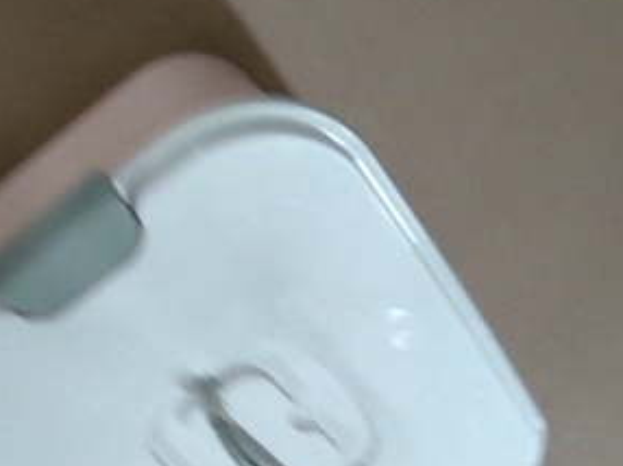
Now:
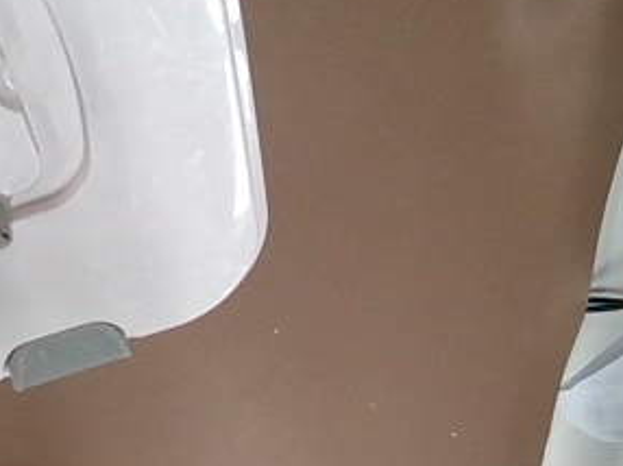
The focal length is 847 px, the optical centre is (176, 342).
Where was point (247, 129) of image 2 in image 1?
[502, 374]
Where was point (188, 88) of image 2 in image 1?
[443, 369]
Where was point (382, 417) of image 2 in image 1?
out of view
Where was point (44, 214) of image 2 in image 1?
out of view
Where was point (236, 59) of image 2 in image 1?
[477, 335]
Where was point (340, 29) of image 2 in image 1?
[556, 195]
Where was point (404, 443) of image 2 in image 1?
out of view
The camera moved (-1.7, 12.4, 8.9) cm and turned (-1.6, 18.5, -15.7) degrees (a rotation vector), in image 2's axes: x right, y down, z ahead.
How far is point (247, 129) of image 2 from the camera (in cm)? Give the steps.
Same point in image 1: (502, 374)
Lens distortion: small
Corrected for the turn = (502, 374) rotated by (1.6, -18.5, 15.7) degrees = (201, 395)
Shift in y = 395 − 129 = 266 px
Pixels from centre = 395 − 342 = 53 px
Depth = (focal length × move down − pixels from centre × move ahead) ÷ shift = (847 × 12.4 − 53 × 8.9) ÷ 266 = (10502.8 − 471.7) ÷ 266 = 10031.1 ÷ 266 = 37.7 cm
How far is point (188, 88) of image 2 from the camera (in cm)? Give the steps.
Same point in image 1: (443, 369)
Lens distortion: small
Corrected for the turn = (443, 369) rotated by (1.6, -18.5, 15.7) degrees = (151, 376)
Shift in y = 376 − 88 = 288 px
Pixels from centre = 376 − 342 = 34 px
Depth = (focal length × move down − pixels from centre × move ahead) ÷ shift = (847 × 12.4 − 34 × 8.9) ÷ 288 = (10502.8 − 302.6) ÷ 288 = 10200.2 ÷ 288 = 35.4 cm
